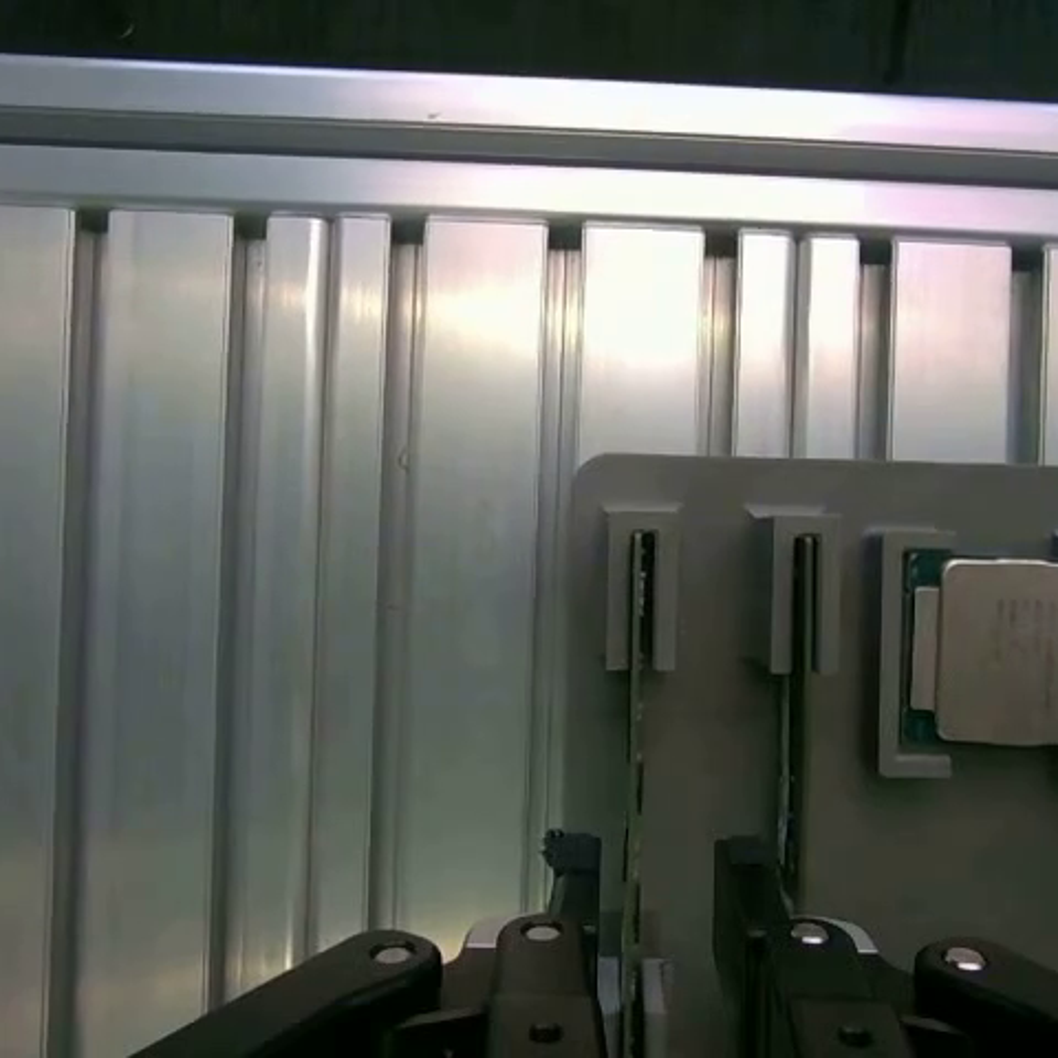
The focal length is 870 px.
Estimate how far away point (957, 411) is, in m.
0.22
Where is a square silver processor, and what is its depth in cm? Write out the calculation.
Location: (1017, 660)
Opposite edges: (1017, 560), (1017, 743)
Apparent size = 743 - 560 = 183 px
Actual size: about 4.3 cm
Depth = focal length * actual size / apparent size = 870 * 4.3 / 183 = 20.4 cm
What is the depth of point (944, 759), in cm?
20.3
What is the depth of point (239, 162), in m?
0.22
